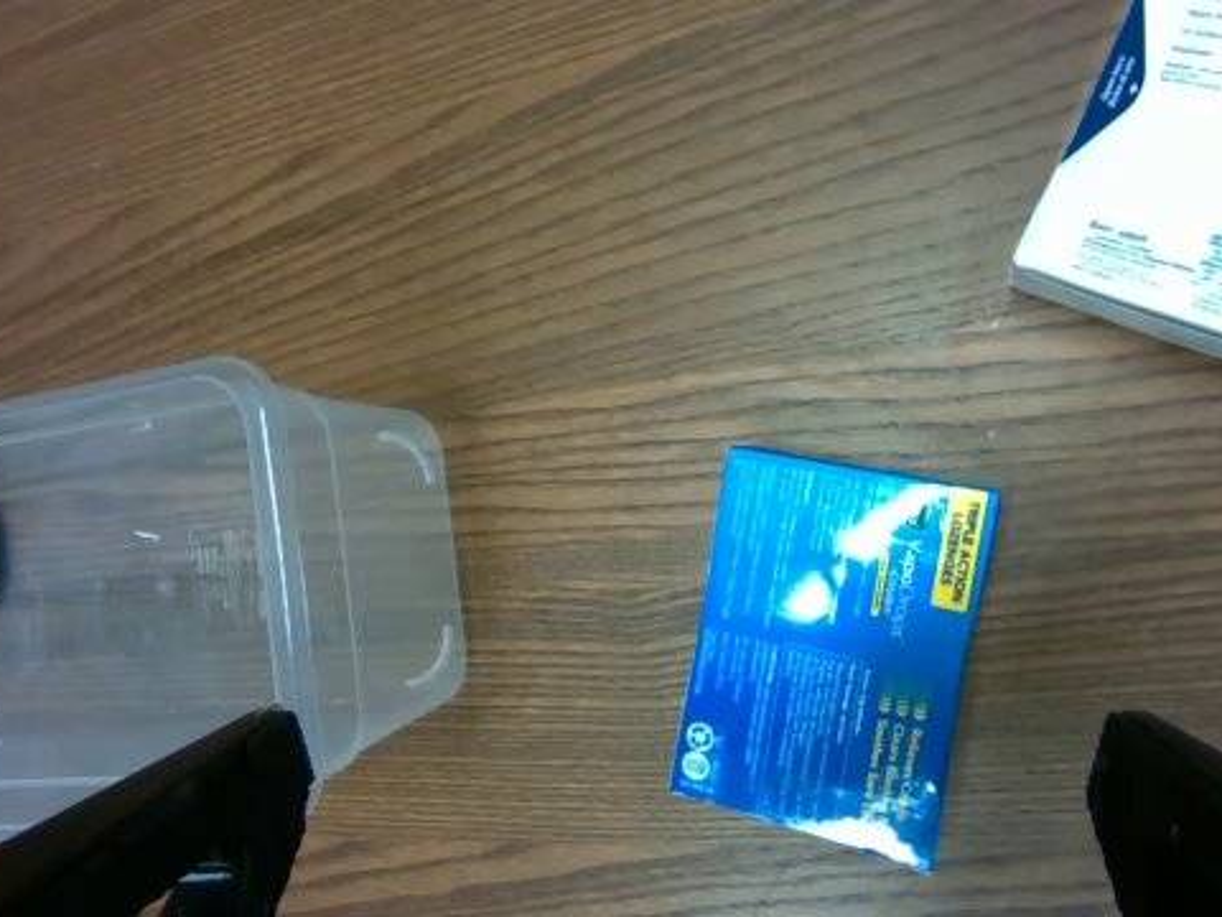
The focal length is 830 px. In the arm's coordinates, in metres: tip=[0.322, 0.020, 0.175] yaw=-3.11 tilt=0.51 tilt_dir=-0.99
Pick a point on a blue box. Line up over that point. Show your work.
Blue box: pixel (851, 546)
Spot straight below the gripper: (839, 575)
Gap right in the picture ~ 0.003 m
Gap up in the picture ~ 0.009 m
Picture right, in the arm's axes = (cos(yaw), sin(yaw)) = (cos(-3.11), sin(-3.11)) = (-1.000, -0.032)
Picture up, in the arm's axes = (-sin(yaw), cos(yaw)) = (0.032, -1.000)
Move = gap right * picture right + gap up * picture up = 0.003 * (-1.000, -0.032) + 0.009 * (0.032, -1.000) = (-0.003, -0.009) m
Goal = tip + move = (0.322, 0.020) + (-0.003, -0.009) = (0.319, 0.011) m
Length of the move = sqrt((-0.003)**2 + (-0.009)**2) = 0.009 m
Lined up to begin with (within 0.02 m)? 0.009 < 0.02, so yes
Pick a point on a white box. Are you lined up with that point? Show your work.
White box: pixel (1218, 215)
Spot straight below the gripper: (839, 575)
Gap right in the picture ~ 0.095 m
Gap up in the picture ~ 0.096 m
Picture right, in the arm's axes = (cos(yaw), sin(yaw)) = (cos(-3.11), sin(-3.11)) = (-1.000, -0.032)
Picture up, in the arm's axes = (-sin(yaw), cos(yaw)) = (0.032, -1.000)
Move = gap right * picture right + gap up * picture up = 0.095 * (-1.000, -0.032) + 0.096 * (0.032, -1.000) = (-0.092, -0.099) m
Goal = tip + move = (0.322, 0.020) + (-0.092, -0.099) = (0.230, -0.079) m
Length of the move = sqrt((-0.092)**2 + (-0.099)**2) = 0.135 m
Lined up (within 0.02 m)? 0.135 >= 0.02, so no
